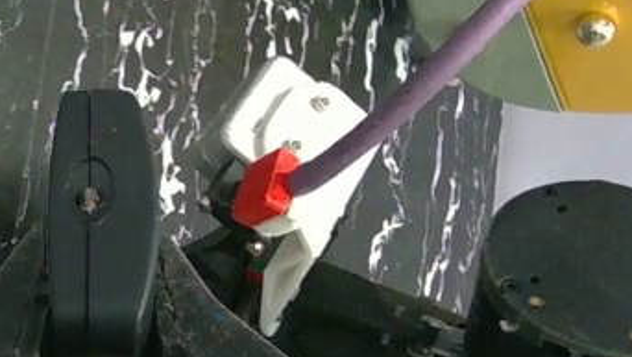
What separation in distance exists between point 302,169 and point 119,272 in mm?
137

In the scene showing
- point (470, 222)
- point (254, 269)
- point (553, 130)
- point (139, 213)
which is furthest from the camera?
point (553, 130)

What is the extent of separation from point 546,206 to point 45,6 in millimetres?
215

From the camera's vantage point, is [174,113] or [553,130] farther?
[553,130]

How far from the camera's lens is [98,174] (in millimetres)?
95

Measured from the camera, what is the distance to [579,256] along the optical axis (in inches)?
8.75

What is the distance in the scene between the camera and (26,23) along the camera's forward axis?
12.57 inches

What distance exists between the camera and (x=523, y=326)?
212 mm

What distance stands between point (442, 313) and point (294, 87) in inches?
3.87

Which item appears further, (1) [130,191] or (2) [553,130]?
(2) [553,130]

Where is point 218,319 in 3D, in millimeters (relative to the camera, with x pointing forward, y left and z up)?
(100, 12, -17)

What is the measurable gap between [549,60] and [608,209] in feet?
1.31

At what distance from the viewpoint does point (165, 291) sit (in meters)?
0.11

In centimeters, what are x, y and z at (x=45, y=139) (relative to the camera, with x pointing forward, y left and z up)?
(33.3, 11.7, 1.7)

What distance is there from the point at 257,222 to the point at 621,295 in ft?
0.29

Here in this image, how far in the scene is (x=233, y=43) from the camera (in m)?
0.45

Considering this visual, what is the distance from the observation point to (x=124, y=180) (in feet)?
0.31

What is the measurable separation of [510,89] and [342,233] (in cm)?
17.9

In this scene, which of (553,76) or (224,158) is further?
(553,76)

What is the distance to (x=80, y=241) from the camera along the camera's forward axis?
0.300 ft

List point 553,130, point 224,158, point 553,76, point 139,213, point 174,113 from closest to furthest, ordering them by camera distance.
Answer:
1. point 139,213
2. point 224,158
3. point 174,113
4. point 553,76
5. point 553,130

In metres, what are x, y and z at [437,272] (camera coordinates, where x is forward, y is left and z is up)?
(0.729, -0.097, -0.080)

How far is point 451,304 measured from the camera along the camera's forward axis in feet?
2.49
